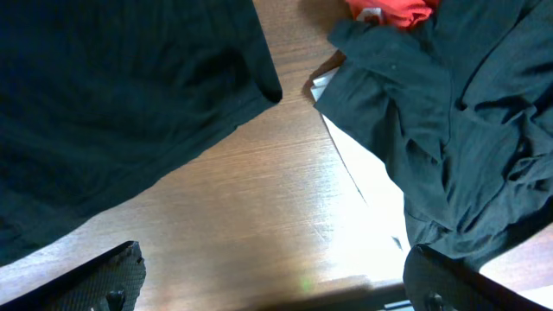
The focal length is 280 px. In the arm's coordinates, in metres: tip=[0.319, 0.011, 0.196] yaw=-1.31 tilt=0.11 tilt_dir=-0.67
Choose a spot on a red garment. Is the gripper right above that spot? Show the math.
Red garment: at (403, 12)
Going straight down, the gripper lands at: (257, 117)
Error right in the picture ≈ 0.123 m
Error up in the picture ≈ 0.096 m
Picture right, in the arm's axes = (cos(yaw), sin(yaw)) = (cos(-1.31), sin(-1.31)) = (0.258, -0.966)
Picture up, in the arm's axes = (-sin(yaw), cos(yaw)) = (0.966, 0.258)
Move = error right × picture right + error up × picture up = 0.123 × (0.258, -0.966) + 0.096 × (0.966, 0.258) = (0.124, -0.094) m
Goal = tip + move = (0.319, 0.011) + (0.124, -0.094) = (0.443, -0.083) m
Distance to move = √(0.124² + (-0.094)²) = 0.156 m
Lined up (within 0.02 m)? 0.156 ≥ 0.02, so no
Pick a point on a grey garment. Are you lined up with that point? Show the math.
Grey garment: at (438, 93)
Going straight down, the gripper lands at: (257, 117)
Error right in the picture ≈ 0.158 m
Error up in the picture ≈ 0.030 m
Picture right, in the arm's axes = (cos(yaw), sin(yaw)) = (cos(-1.31), sin(-1.31)) = (0.258, -0.966)
Picture up, in the arm's axes = (-sin(yaw), cos(yaw)) = (0.966, 0.258)
Move = error right × picture right + error up × picture up = 0.158 × (0.258, -0.966) + 0.030 × (0.966, 0.258) = (0.070, -0.145) m
Goal = tip + move = (0.319, 0.011) + (0.070, -0.145) = (0.389, -0.134) m
Distance to move = √(0.070² + (-0.145)²) = 0.161 m
Lined up (within 0.02 m)? 0.161 ≥ 0.02, so no
